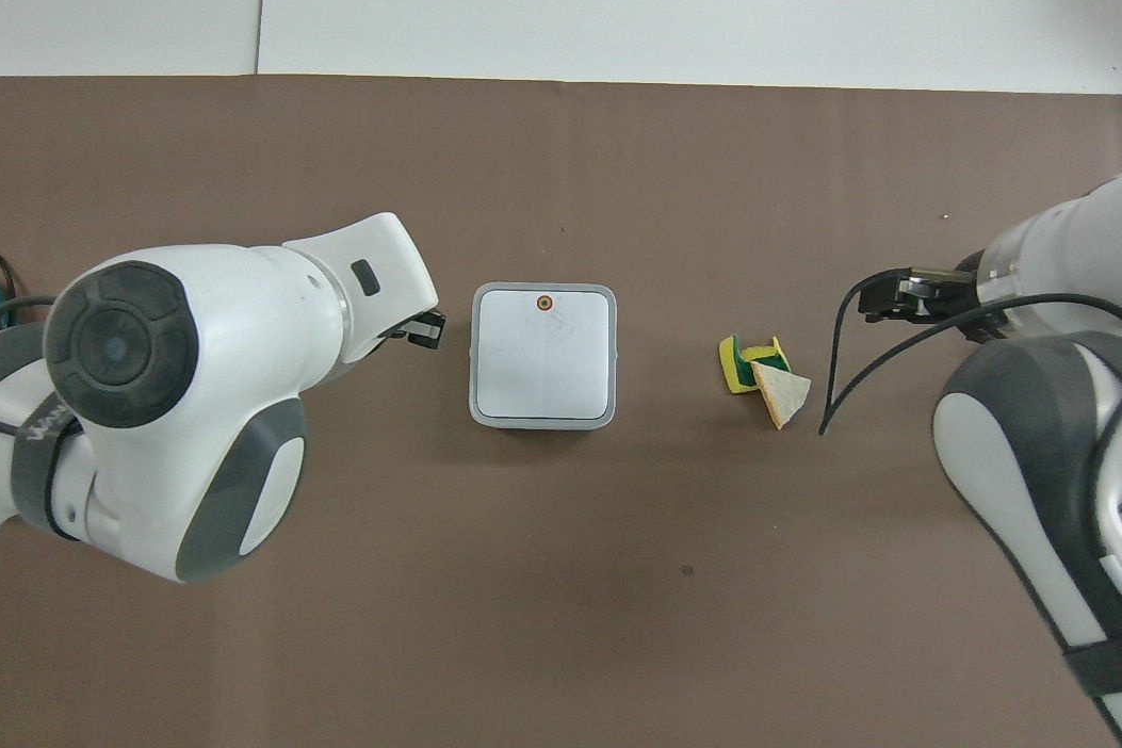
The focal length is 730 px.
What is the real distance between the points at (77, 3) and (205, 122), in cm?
23.6
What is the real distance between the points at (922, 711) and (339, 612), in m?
0.671
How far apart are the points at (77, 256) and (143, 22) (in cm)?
31.5
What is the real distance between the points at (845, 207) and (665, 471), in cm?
39.9
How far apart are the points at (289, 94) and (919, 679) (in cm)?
103.0
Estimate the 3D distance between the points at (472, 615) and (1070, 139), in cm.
94.8
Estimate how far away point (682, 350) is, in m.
0.886
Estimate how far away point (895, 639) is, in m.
0.843
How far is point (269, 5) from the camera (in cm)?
94.1
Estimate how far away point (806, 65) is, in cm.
94.0
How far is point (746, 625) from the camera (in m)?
0.846
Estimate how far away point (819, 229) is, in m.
0.904
